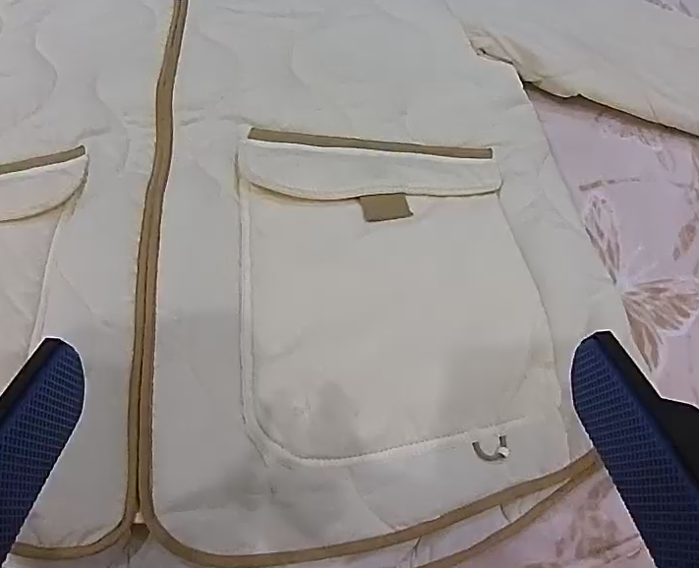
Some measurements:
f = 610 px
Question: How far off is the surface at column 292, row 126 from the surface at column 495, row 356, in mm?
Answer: Best guess: 197 millimeters.

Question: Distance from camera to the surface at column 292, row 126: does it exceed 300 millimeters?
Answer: yes

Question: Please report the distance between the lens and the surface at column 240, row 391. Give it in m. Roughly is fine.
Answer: 0.29 meters or so.

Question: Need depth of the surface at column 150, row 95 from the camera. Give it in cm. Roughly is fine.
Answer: Somewhere near 40 centimeters.

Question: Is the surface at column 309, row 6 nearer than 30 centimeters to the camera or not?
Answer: no

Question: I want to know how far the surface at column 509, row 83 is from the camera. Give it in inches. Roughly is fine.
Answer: The camera is 17 inches from the surface at column 509, row 83.

